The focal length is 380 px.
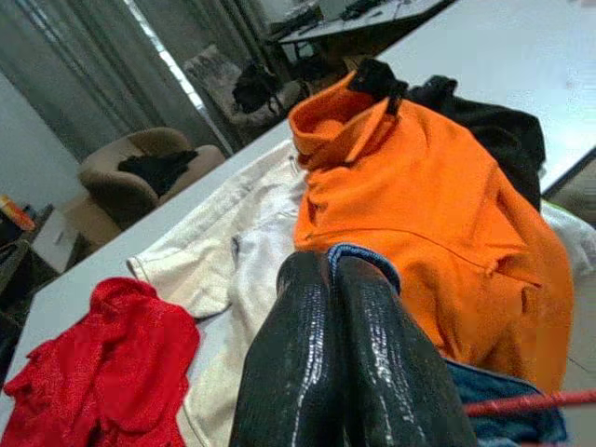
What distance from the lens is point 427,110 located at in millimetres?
417

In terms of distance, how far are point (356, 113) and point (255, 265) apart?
0.210m

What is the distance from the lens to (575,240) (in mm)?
379

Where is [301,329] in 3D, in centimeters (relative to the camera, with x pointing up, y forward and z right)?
(-1.8, 6.4, 0.0)

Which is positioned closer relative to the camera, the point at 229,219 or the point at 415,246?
the point at 415,246

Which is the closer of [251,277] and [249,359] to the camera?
[249,359]

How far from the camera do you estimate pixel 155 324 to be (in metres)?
0.462

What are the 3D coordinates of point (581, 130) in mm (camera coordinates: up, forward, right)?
(104, 431, 320)

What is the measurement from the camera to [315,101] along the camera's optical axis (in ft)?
1.414

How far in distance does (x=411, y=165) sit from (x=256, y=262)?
19.5 cm

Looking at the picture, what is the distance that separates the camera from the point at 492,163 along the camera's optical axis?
35.0 centimetres

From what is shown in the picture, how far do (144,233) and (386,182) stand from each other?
23.62 inches

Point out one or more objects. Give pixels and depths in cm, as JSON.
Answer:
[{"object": "red cloth", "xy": [93, 372], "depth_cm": 43.6}]

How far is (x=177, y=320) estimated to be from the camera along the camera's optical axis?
0.465 metres

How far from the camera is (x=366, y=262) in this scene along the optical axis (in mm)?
88

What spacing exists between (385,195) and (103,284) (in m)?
0.414

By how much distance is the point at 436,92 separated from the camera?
1.587ft

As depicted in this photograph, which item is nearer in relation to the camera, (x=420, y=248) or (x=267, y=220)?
(x=420, y=248)
